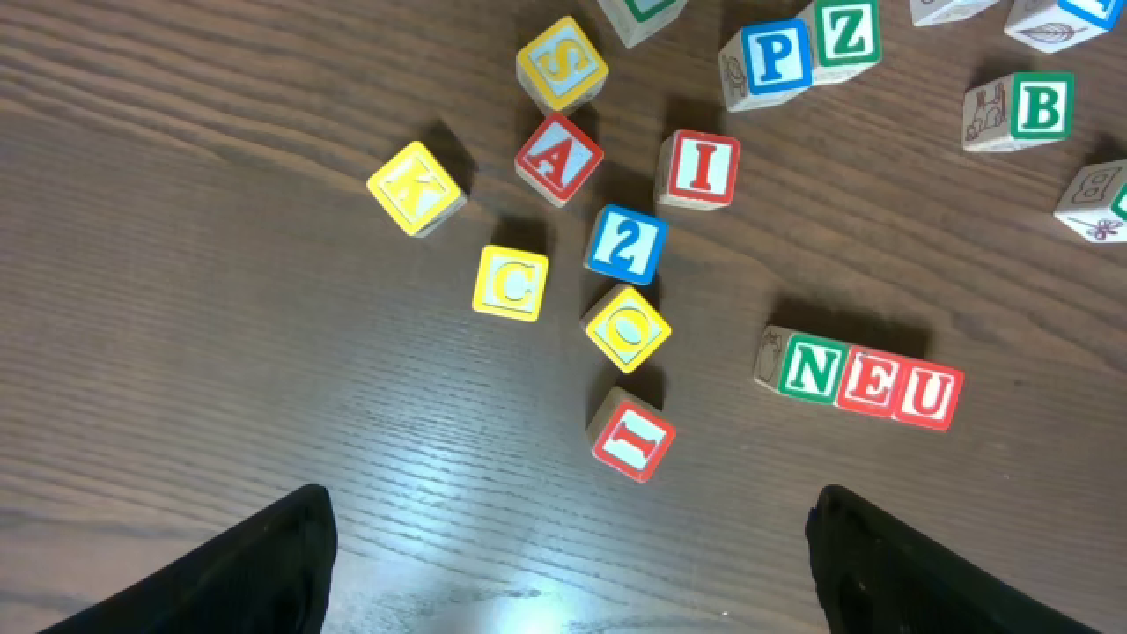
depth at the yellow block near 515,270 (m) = 0.25
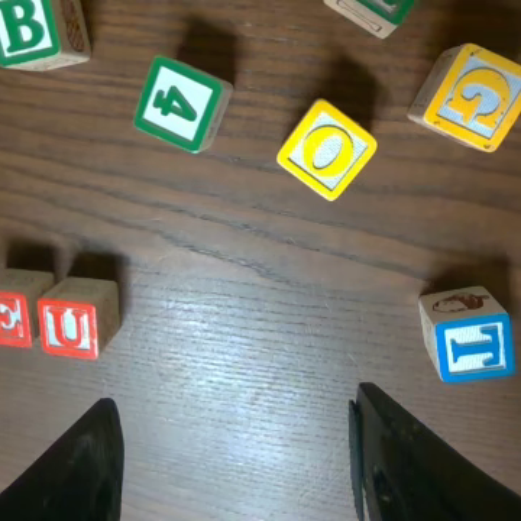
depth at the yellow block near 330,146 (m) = 0.18
